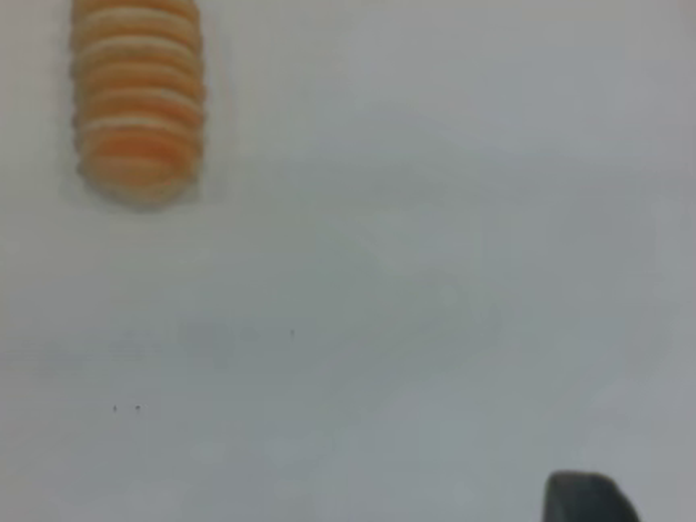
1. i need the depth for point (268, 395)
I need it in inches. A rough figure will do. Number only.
17
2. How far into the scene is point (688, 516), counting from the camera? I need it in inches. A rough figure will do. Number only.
17
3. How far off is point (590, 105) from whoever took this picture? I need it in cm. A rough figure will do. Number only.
54
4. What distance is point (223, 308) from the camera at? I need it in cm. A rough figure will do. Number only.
46
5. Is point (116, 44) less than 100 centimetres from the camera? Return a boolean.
true
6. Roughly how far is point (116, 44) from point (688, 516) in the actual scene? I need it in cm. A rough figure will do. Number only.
34
